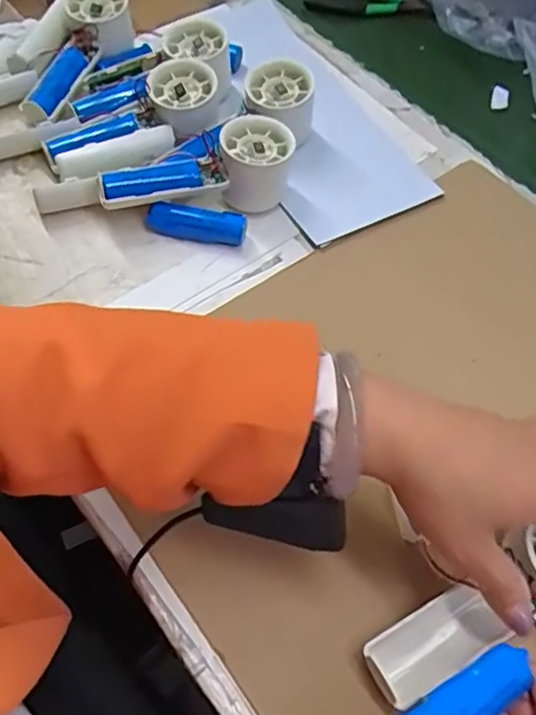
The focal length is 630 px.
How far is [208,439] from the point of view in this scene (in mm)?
265

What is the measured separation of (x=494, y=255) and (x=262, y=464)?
31.6cm

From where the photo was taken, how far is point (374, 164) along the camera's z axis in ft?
1.76

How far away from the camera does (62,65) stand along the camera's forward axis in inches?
20.93

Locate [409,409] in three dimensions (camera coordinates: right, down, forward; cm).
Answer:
(6.5, 2.4, 29.1)

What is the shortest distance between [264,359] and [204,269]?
0.695ft

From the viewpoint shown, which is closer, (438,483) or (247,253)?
(438,483)

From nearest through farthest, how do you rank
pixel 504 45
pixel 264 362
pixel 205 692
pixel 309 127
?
pixel 264 362 < pixel 205 692 < pixel 309 127 < pixel 504 45

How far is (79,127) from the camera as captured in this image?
0.51m

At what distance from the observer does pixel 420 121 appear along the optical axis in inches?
22.83

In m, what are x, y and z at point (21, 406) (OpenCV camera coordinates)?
(-0.103, 0.020, 0.261)

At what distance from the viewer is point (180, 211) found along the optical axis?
1.562 feet

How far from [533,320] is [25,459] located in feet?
1.25

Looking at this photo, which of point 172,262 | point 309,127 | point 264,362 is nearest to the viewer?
point 264,362

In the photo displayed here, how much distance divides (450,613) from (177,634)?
14.6 cm

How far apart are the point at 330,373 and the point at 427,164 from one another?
337mm

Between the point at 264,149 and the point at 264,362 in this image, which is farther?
the point at 264,149

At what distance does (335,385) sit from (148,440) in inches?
3.38

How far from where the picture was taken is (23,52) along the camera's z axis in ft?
1.72

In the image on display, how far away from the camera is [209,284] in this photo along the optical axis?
468 millimetres

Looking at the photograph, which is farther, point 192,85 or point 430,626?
point 192,85

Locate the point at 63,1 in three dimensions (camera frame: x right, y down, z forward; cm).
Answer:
(-18.8, -32.6, 55.1)

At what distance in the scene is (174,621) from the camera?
0.35 metres
